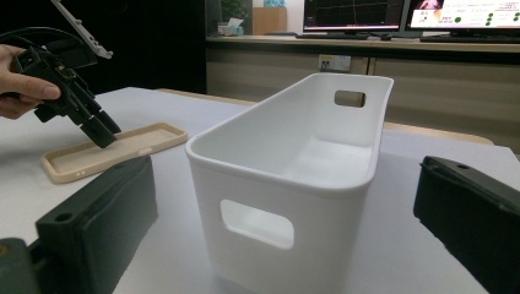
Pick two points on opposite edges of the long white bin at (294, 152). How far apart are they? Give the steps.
Actual size ≈ 8.7 cm
Edge pixels: (189, 159), (367, 194)
Apparent size = √((367 - 189)² + (194 - 159)²) = 181 px
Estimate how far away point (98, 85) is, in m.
1.463
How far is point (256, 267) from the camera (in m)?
0.152
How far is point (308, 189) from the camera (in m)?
0.111
